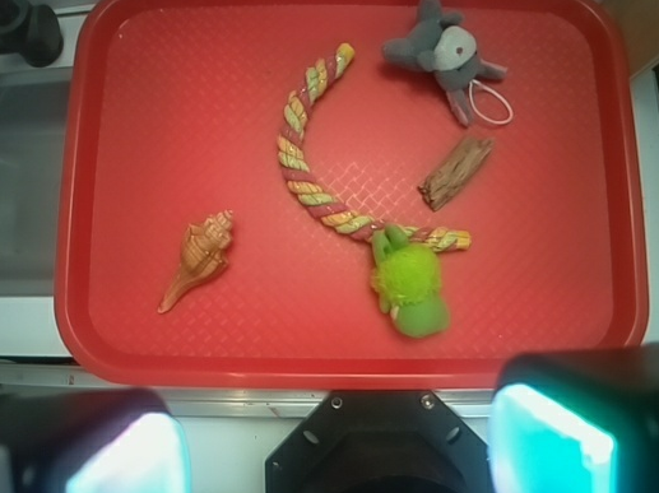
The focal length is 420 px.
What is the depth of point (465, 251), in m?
0.298
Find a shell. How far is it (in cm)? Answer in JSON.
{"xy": [202, 255], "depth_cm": 26.6}
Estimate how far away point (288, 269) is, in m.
0.292
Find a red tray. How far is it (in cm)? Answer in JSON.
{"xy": [124, 339], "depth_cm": 28.2}
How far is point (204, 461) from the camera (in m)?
0.283
